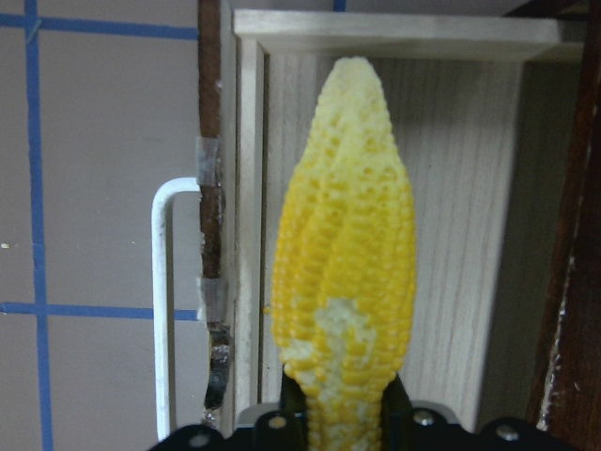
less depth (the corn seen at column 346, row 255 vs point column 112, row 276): corn seen at column 346, row 255
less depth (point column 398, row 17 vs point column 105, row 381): point column 398, row 17
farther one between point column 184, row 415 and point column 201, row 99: point column 184, row 415
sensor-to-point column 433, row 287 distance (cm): 26
